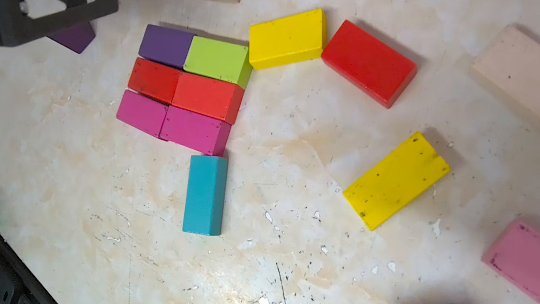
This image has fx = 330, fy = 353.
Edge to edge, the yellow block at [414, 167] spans 3.0 centimetres.
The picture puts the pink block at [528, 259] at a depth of 18.1 centimetres.
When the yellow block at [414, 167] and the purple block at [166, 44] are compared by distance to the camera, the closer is the yellow block.
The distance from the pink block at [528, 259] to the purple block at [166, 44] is 31.4 centimetres.
